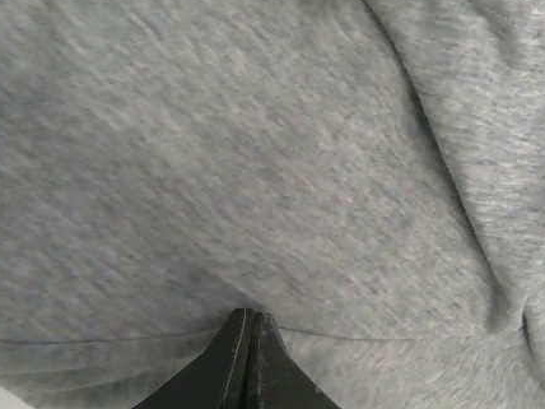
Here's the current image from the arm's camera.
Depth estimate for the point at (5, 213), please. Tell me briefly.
0.113 m from the camera.
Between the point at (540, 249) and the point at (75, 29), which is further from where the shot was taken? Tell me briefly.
The point at (540, 249), I'd say.
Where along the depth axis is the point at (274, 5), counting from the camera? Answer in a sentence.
The point at (274, 5) sits about 0.134 m away.
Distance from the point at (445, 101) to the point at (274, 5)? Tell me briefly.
About 0.052 m apart.
